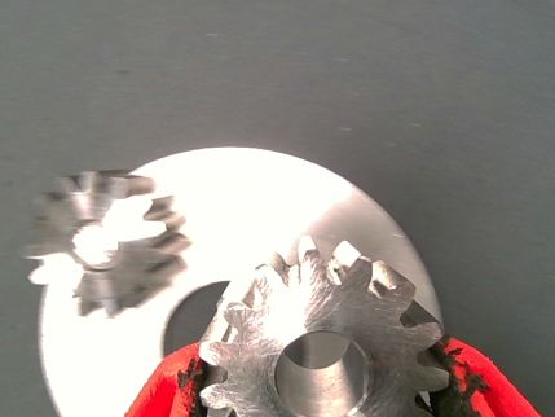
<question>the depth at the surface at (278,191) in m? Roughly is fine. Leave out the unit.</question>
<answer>0.16</answer>
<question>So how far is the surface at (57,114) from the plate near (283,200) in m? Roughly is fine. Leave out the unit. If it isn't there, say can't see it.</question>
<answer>0.08</answer>
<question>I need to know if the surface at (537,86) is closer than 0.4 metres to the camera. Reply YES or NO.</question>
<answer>YES</answer>
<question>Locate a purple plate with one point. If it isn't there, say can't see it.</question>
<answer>can't see it</answer>
